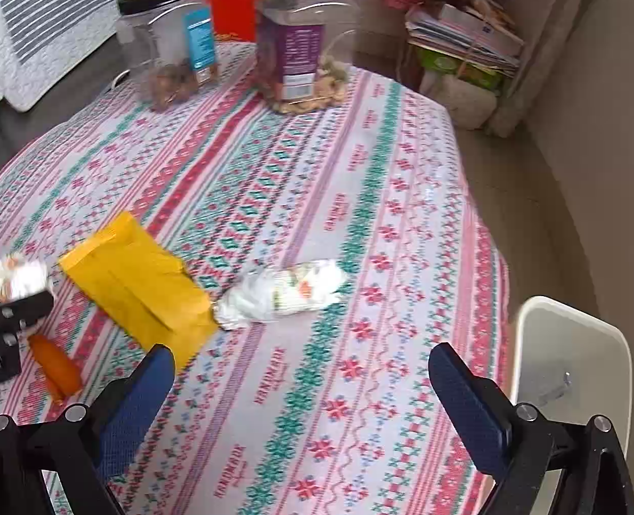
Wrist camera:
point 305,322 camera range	212 mm.
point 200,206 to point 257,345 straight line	131 mm.
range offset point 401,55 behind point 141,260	550 mm.
